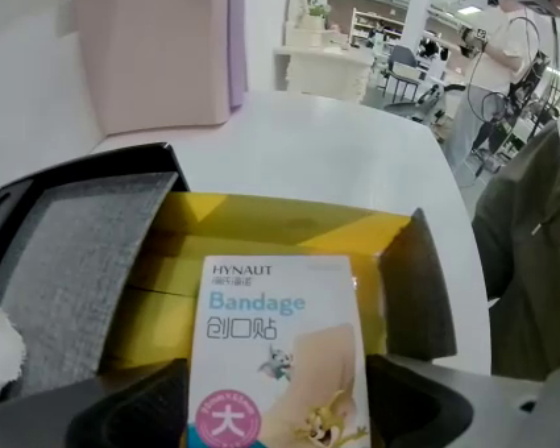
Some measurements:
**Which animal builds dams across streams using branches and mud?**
Beavers build dams from branches and mud.

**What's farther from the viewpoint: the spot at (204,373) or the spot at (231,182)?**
The spot at (231,182)

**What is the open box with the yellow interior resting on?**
It is resting on a white table.

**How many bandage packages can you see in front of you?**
Just one.

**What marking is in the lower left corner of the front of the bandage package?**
There is a pink circle with a large white Chinese character in it.

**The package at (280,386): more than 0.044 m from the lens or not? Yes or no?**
Yes

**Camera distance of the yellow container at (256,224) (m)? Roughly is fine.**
0.13 m

